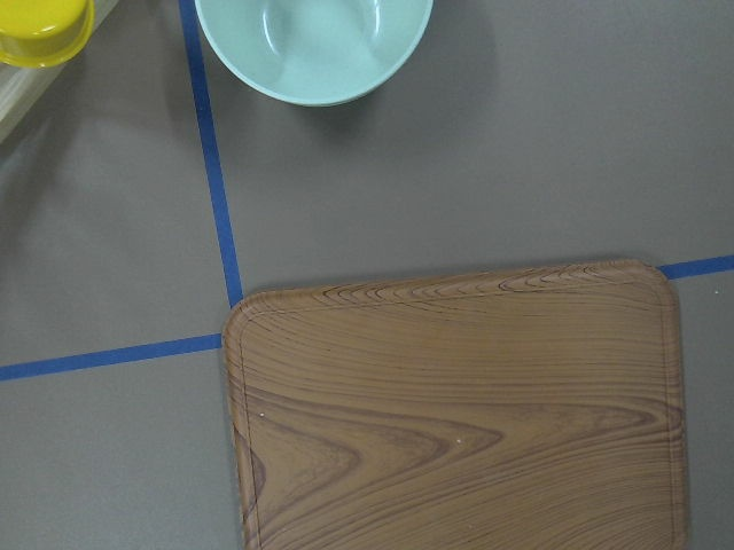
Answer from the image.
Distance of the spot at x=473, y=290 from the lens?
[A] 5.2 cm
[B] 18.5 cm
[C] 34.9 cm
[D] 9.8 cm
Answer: C
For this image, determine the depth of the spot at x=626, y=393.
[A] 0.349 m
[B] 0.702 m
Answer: A
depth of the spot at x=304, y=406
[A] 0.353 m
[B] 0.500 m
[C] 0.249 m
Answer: A
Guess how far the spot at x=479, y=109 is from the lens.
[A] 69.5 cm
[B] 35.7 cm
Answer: B
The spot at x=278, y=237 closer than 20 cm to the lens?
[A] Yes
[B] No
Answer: B
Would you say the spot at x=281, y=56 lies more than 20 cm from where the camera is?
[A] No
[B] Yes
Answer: B
